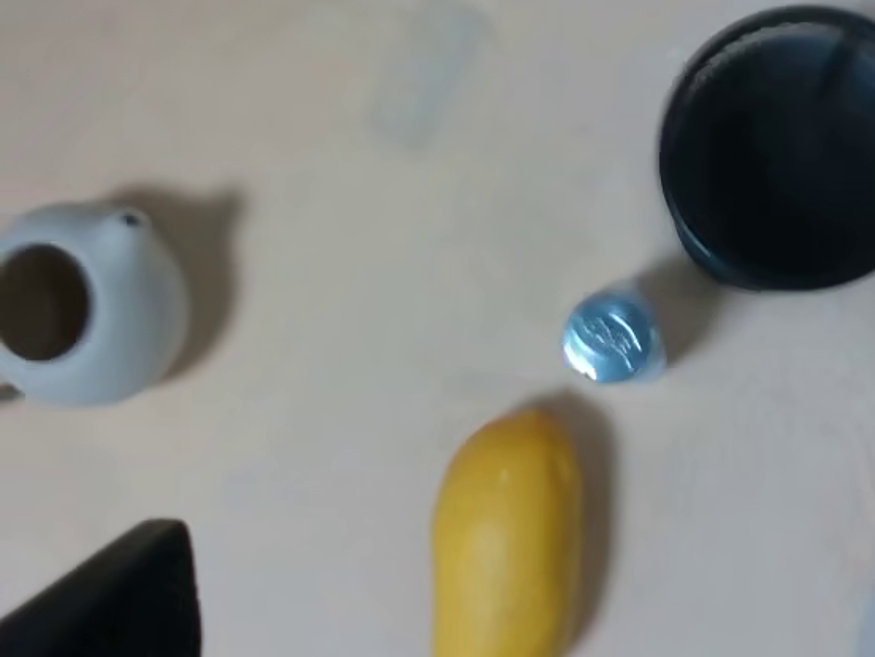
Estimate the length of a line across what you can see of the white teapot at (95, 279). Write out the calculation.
Real size ≈ 8.3 cm
Opposite edges: (95, 205), (95, 403)
Apparent size = 403 - 205 = 198 px
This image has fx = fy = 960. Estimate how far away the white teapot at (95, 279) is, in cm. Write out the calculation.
Depth = focal length · real size / apparent size = 960 · 8.3 / 198 = 40.2 cm
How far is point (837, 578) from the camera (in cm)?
40.4
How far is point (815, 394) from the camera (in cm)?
40.5
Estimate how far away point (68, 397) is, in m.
0.41
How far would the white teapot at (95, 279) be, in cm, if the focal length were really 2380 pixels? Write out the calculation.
Depth = focal length · real size / apparent size = 2380 · 8.3 / 198 = 99.8 cm
